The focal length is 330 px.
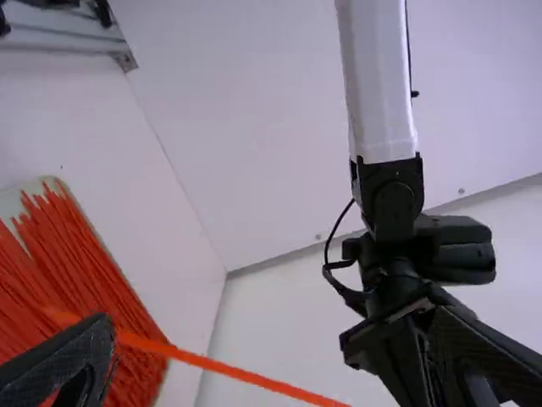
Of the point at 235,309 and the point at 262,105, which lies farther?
the point at 235,309

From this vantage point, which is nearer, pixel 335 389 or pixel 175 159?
pixel 335 389

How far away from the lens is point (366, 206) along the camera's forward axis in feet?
1.003

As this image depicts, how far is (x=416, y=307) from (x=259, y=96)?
67.3cm

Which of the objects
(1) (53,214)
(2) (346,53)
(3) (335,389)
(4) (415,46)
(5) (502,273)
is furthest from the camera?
(4) (415,46)

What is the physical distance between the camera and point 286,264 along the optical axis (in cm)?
98.6

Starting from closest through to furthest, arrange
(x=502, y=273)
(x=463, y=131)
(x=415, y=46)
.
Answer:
1. (x=502, y=273)
2. (x=415, y=46)
3. (x=463, y=131)

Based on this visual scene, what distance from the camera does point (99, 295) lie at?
0.476 meters

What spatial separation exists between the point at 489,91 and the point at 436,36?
19.3 centimetres

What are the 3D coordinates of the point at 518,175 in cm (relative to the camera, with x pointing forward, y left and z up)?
(88.2, -66.2, 8.4)

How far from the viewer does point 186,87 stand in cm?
80.5

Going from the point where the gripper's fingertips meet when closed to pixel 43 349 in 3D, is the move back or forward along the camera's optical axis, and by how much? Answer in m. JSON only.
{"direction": "back", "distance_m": 0.024}

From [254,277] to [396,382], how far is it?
2.492 feet

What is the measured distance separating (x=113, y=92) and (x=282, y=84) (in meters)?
0.381

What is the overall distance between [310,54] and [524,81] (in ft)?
1.705

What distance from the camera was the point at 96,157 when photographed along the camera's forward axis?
0.586 meters

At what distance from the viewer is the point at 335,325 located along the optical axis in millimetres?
730

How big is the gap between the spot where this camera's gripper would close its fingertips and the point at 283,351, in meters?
0.678

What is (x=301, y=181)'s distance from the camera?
2.959 ft

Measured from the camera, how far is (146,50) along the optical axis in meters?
0.773

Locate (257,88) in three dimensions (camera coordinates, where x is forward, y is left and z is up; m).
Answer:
(0.806, 0.035, 0.288)

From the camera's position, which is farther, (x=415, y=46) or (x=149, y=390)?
(x=415, y=46)

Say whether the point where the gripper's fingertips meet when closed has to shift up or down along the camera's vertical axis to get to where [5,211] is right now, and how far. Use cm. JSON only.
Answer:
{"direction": "up", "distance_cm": 3.0}

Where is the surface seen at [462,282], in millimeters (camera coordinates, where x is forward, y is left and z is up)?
(316, -183, -72)

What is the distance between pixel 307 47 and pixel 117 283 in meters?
0.640

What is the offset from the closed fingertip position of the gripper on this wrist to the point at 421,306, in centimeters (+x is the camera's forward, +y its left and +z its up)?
(16.0, -11.4, -4.2)

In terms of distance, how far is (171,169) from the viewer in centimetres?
87.9
